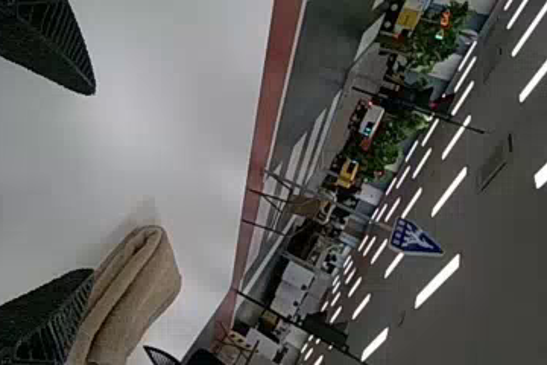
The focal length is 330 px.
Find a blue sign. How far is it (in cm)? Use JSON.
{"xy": [414, 238], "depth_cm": 319.4}
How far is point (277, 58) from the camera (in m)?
2.839
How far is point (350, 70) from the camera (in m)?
5.750
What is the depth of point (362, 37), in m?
5.516
